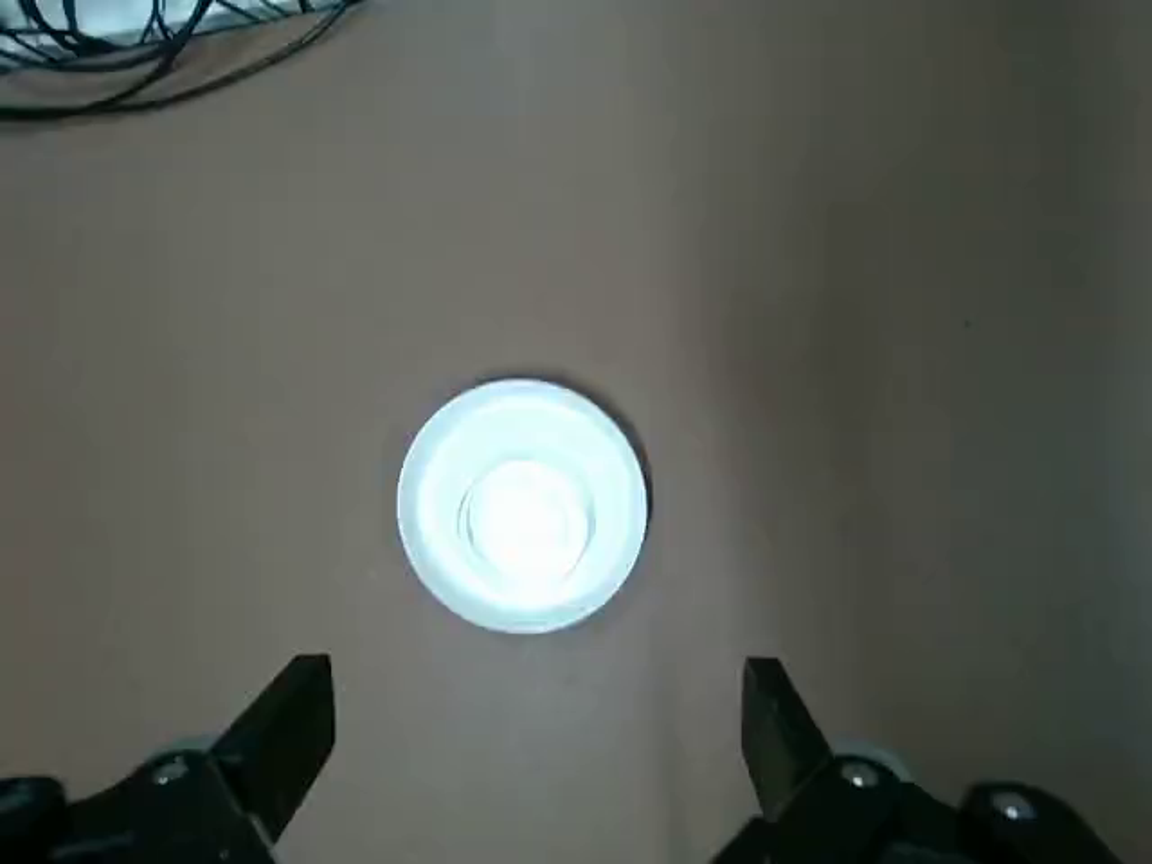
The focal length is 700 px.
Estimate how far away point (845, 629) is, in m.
0.504
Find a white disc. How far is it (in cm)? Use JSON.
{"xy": [522, 495], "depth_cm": 52.5}
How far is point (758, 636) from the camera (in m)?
0.512
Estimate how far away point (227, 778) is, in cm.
10.4
